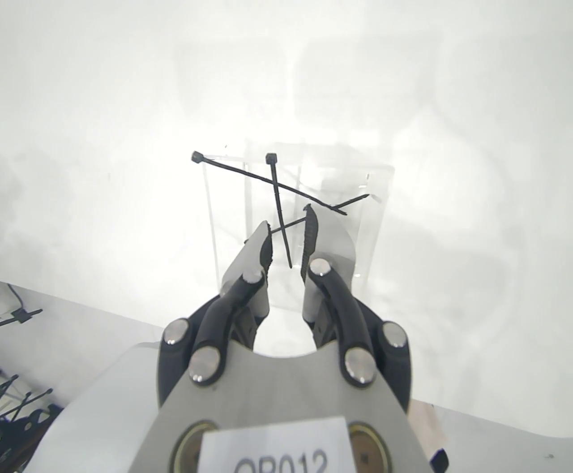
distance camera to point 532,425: 170 millimeters
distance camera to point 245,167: 147 millimeters
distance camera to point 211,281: 197 millimeters
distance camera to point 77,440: 295 millimeters
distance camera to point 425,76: 105 millimeters
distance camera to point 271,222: 157 millimeters
